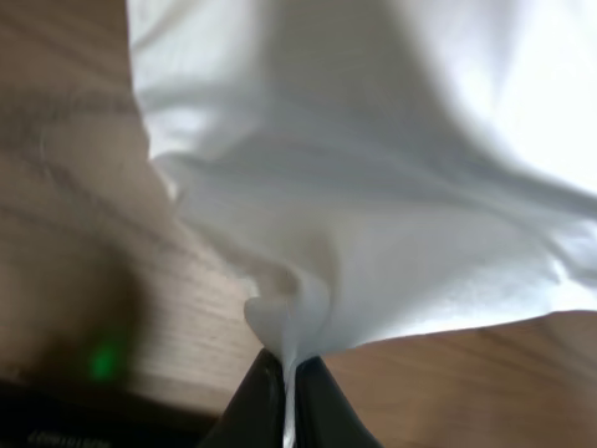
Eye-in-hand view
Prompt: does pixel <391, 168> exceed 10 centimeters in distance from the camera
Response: Yes.

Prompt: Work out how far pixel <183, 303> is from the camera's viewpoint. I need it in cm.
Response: Maybe 22.0 centimeters.

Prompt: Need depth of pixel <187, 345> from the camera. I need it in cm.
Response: The camera is 23.4 centimeters from pixel <187, 345>.

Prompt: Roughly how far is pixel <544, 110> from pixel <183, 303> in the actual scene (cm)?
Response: 20.5 centimeters or so.

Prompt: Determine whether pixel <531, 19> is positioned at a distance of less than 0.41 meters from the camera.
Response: Yes.

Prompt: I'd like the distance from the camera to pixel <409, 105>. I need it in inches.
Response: Approximately 7.2 inches.

